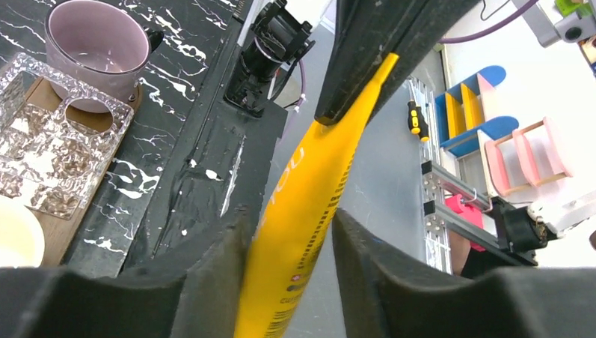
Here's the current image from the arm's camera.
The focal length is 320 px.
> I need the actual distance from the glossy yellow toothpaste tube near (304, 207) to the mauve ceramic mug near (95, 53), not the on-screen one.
Approximately 15.3 inches.
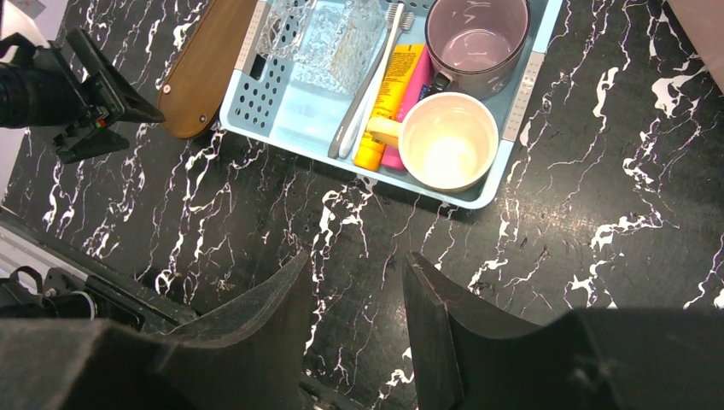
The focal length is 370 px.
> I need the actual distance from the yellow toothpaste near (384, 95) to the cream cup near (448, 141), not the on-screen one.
Approximately 5.1 inches.
